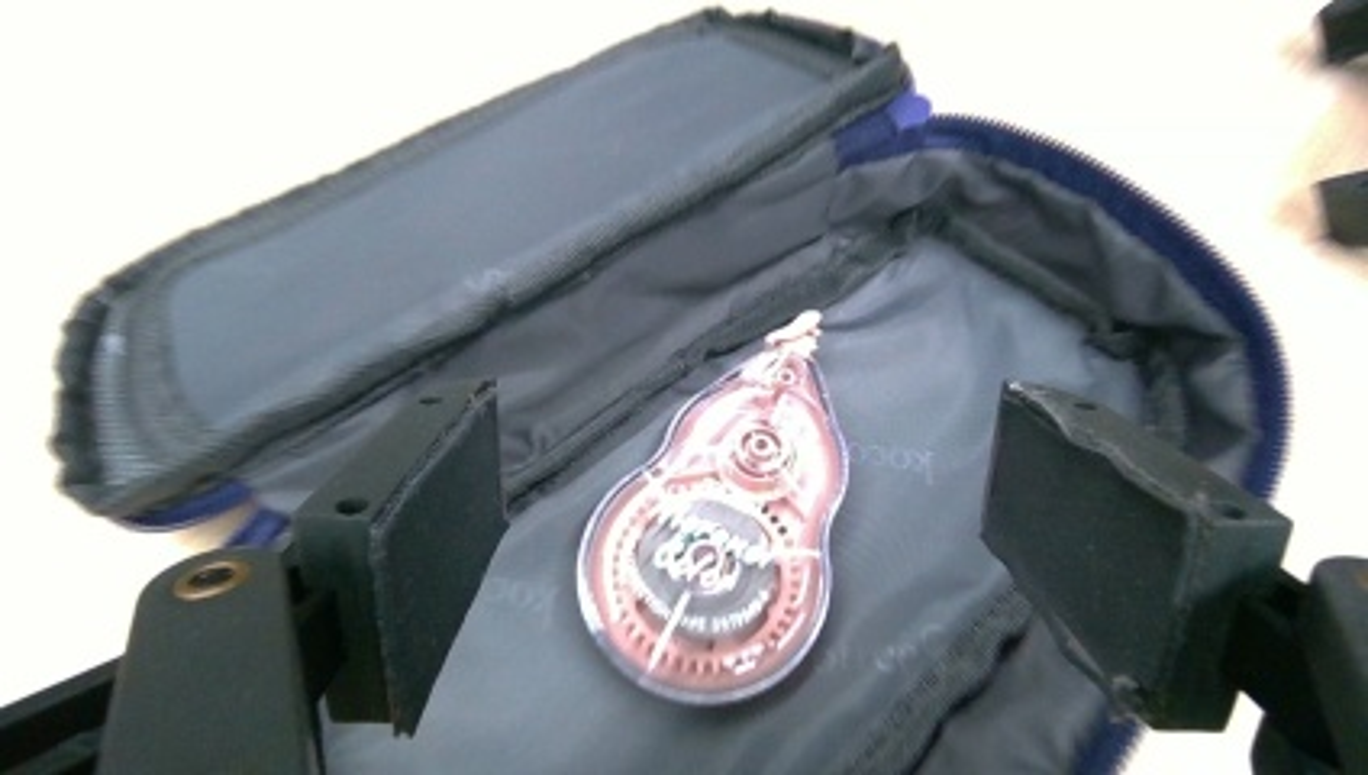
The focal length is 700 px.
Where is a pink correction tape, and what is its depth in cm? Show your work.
Pixel: (704, 569)
Endpoints: (623, 671), (833, 426)
Span in pixels = sqrt((833 - 623)^2 + (671 - 426)^2) = 323 px
Actual span ≈ 7.3 cm
Distance from the camera = focal length * actual span / span in pixels = 700 * 7.3 / 323 = 15.8 cm
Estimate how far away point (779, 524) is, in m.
0.16
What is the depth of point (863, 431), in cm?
16.9
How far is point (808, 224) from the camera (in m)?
0.19
